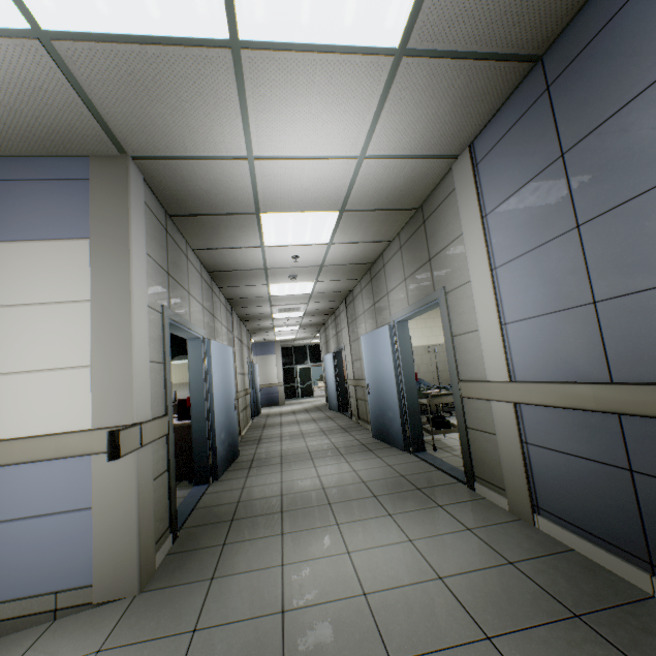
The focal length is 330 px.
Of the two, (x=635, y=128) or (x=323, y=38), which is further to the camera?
(x=323, y=38)

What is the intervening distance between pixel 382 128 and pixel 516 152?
104 cm

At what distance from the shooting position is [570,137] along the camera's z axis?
2.06 meters

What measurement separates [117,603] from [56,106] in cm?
334

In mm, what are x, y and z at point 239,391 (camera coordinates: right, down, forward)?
(-2268, 1610, 8438)

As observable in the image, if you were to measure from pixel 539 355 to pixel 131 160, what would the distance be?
11.8 feet

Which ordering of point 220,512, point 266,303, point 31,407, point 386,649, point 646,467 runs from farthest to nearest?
1. point 266,303
2. point 220,512
3. point 31,407
4. point 646,467
5. point 386,649

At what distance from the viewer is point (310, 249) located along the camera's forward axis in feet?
16.9

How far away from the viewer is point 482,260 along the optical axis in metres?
2.96

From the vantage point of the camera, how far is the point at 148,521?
2.49 metres

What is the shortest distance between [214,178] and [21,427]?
8.24ft

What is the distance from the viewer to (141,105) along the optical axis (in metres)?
2.25

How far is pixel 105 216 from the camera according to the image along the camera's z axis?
262 centimetres

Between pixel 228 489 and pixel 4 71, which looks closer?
pixel 4 71

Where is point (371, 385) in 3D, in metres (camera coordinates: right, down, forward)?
(0.84, 1.11, 6.36)

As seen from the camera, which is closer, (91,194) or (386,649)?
(386,649)

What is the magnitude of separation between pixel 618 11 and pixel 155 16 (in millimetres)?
2425

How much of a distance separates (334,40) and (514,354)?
8.34 ft

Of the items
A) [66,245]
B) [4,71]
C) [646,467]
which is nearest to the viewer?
[646,467]

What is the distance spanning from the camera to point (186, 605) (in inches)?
82.7

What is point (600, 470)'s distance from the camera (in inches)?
80.5

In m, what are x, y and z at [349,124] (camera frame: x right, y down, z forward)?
(0.17, -1.61, 2.62)

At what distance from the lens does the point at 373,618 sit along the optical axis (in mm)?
1830
